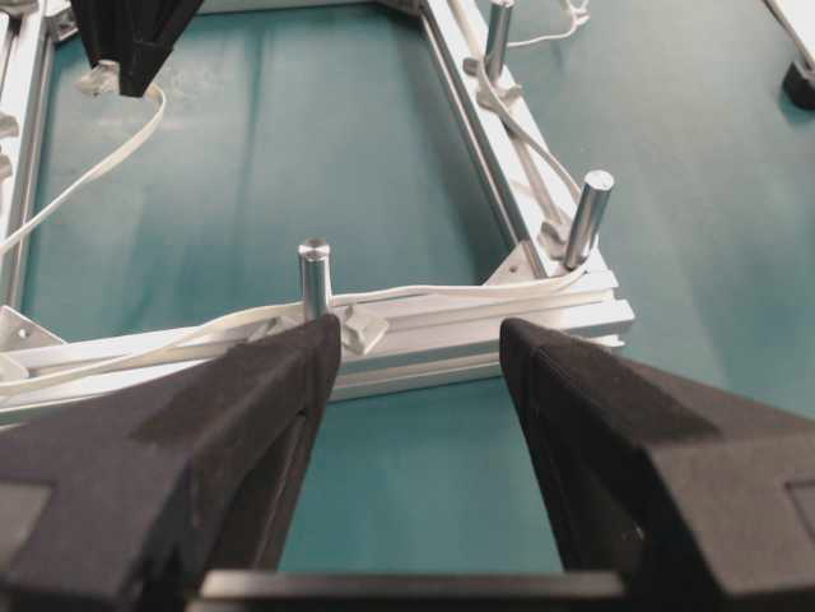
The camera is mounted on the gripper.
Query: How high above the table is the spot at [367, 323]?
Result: Approximately 33 mm
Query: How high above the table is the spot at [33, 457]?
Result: Approximately 241 mm
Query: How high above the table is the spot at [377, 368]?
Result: Approximately 19 mm
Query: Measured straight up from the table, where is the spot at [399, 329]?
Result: Approximately 25 mm
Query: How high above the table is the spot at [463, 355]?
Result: Approximately 19 mm
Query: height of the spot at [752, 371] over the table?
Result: Approximately 0 mm
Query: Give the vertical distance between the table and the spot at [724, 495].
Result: Approximately 244 mm
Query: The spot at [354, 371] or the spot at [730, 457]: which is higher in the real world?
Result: The spot at [730, 457]
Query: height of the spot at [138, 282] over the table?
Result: Approximately 0 mm
